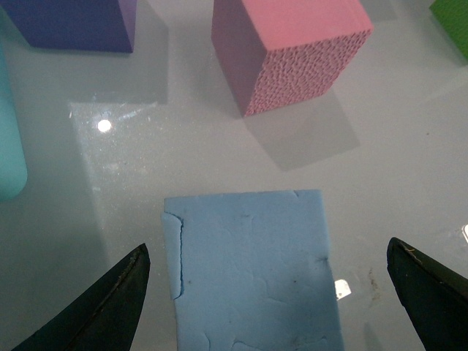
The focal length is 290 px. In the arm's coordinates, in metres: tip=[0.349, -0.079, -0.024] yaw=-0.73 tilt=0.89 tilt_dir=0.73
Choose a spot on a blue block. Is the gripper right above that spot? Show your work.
Blue block: pixel (252, 271)
Where the gripper would land: (259, 241)
Offset right in the picture ≈ -0.003 m
Offset up in the picture ≈ -0.010 m
Picture right, in the arm's axes = (cos(yaw), sin(yaw)) = (cos(-0.73), sin(-0.73)) = (0.745, -0.667)
Picture up, in the arm's axes = (-sin(yaw), cos(yaw)) = (0.667, 0.745)
Move = offset right × picture right + offset up × picture up = -0.003 × (0.745, -0.667) + (-0.010) × (0.667, 0.745) = (-0.009, -0.005) m
Target = tip + move = (0.349, -0.079) + (-0.009, -0.005) = (0.340, -0.084) m
Distance to move = √((-0.009)² + (-0.005)²) = 0.010 m
Lined up (within 0.02 m)? 0.010 < 0.02, so yes
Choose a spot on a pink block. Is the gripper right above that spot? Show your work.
Pink block: pixel (303, 69)
Where the gripper would land: (259, 241)
Offset right in the picture ≈ 0.029 m
Offset up in the picture ≈ 0.092 m
Picture right, in the arm's axes = (cos(yaw), sin(yaw)) = (cos(-0.73), sin(-0.73)) = (0.745, -0.667)
Picture up, in the arm's axes = (-sin(yaw), cos(yaw)) = (0.667, 0.745)
Move = offset right × picture right + offset up × picture up = 0.029 × (0.745, -0.667) + 0.092 × (0.667, 0.745) = (0.083, 0.049) m
Target = tip + move = (0.349, -0.079) + (0.083, 0.049) = (0.432, -0.030) m
Distance to move = √(0.083² + 0.049²) = 0.096 m
Lined up (within 0.02 m)? 0.096 ≥ 0.02, so no
